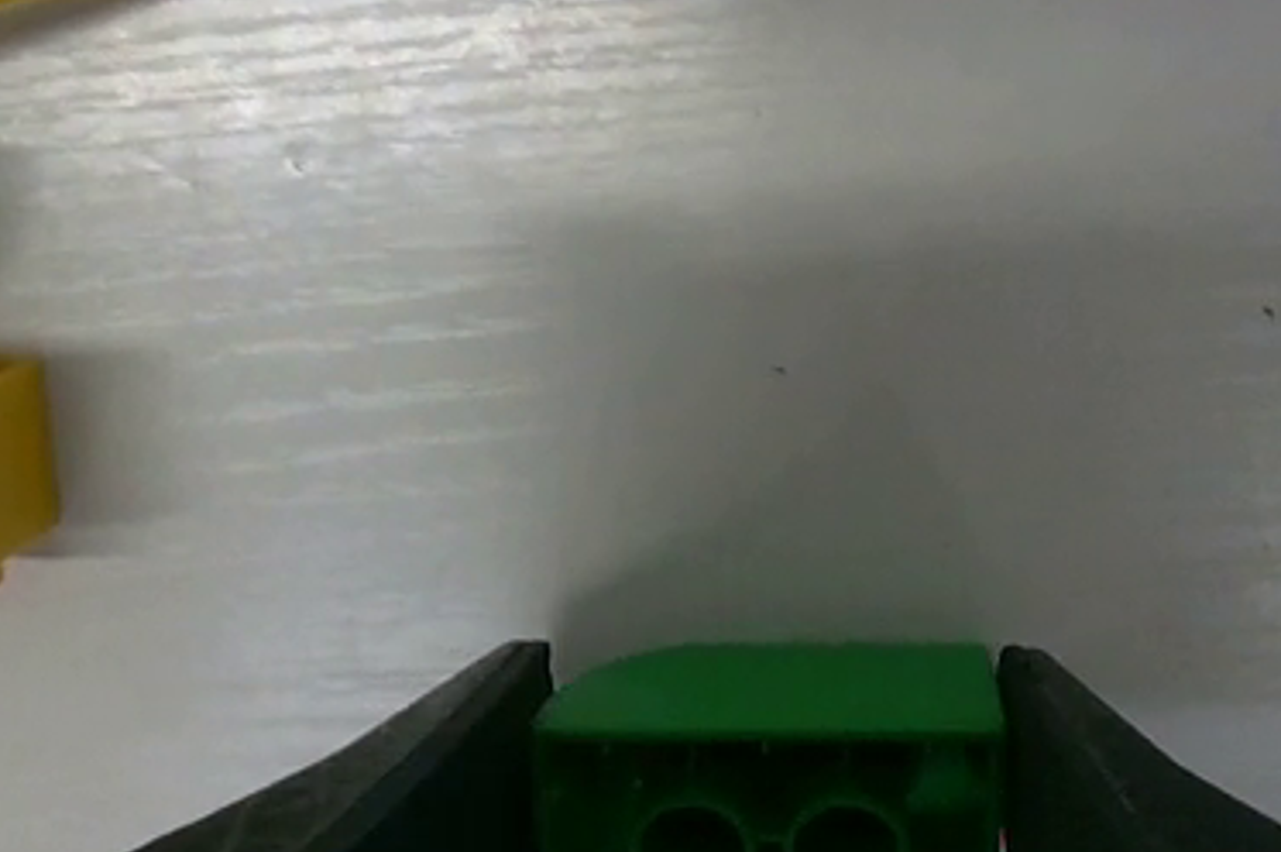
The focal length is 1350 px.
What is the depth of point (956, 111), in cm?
13.3
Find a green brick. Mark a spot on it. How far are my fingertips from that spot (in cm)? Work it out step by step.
Where the fingertips would meet: pixel (770, 682), depth ≈ 14.9 cm
Green brick: pixel (760, 812), depth ≈ 13.2 cm
Forward = object depth - fingertip depth = 13.2 - 14.9 = -1.7 cm
Right of the fingertips ≈ 0.0 cm
Down from the fingertips ≈ 1.1 cm
Total distance = √(forward² + right² + down²) = √((-1.7)² + 0.0² + 1.1²) = 2.0 cm
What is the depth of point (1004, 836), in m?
0.141
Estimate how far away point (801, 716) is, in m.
0.131
